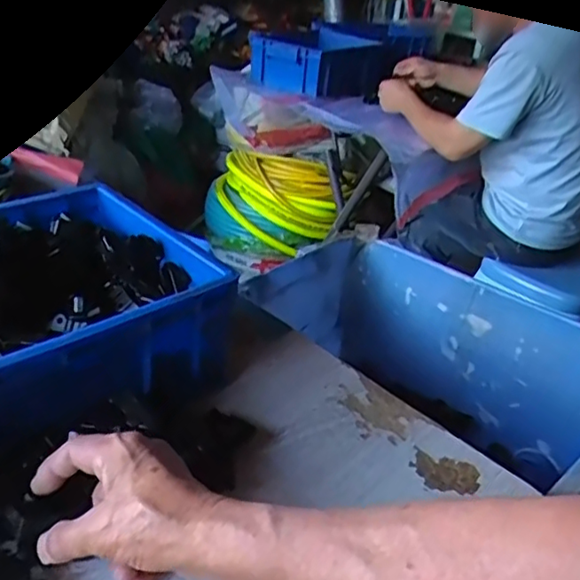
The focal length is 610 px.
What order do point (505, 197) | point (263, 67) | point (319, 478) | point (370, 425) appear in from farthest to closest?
1. point (263, 67)
2. point (505, 197)
3. point (370, 425)
4. point (319, 478)

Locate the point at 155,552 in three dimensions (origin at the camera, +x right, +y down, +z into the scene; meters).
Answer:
(-0.078, 0.152, 0.355)

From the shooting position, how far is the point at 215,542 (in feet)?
1.137

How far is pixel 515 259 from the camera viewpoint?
1.438 m

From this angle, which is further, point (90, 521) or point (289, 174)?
point (289, 174)

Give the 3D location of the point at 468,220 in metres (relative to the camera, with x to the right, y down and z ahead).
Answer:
(0.419, -0.163, 1.438)

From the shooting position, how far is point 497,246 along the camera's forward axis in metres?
1.432

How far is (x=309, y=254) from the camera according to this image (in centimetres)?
97.5

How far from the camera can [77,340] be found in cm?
45.6

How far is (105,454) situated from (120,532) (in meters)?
0.054

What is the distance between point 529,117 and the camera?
1.134 m

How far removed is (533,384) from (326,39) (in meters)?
1.133

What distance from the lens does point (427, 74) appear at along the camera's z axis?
4.712ft

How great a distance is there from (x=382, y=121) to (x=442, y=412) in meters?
0.697

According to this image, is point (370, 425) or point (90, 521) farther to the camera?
point (370, 425)

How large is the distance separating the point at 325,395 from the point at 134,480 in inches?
10.48

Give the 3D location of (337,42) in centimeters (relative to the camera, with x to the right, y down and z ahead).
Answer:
(12.6, -65.9, 162.7)

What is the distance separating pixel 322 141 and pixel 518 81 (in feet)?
2.701

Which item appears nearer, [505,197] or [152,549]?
[152,549]

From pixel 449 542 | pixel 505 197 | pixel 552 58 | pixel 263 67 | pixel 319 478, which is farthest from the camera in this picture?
pixel 263 67

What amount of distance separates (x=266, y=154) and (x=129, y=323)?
1529mm

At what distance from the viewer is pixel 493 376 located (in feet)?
3.145

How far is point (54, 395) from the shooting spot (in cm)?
45.7
